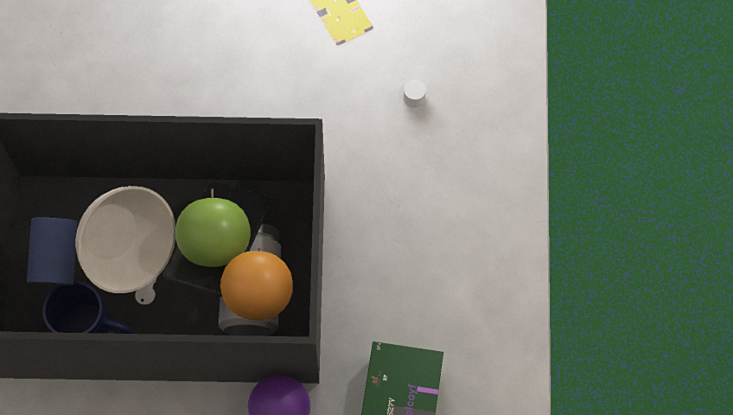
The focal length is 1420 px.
Can you tell how far the cylinder seen at (52, 251) is from the camera? Answer in meters.
=> 1.55 m
Is the bowl seen at (125, 239) or the spot at pixel (662, 164) the nearer one?
=> the bowl seen at (125, 239)
Guess how far the mug seen at (79, 311) is from the lens. Answer in meters.
=> 1.67 m
Compute the depth of the cap seen at (414, 93) in camera coordinates. Answer in meters.
=> 1.76 m
Looking at this photo, what's the depth of the spot at pixel (659, 21)? Answer in meters.
=> 2.79 m
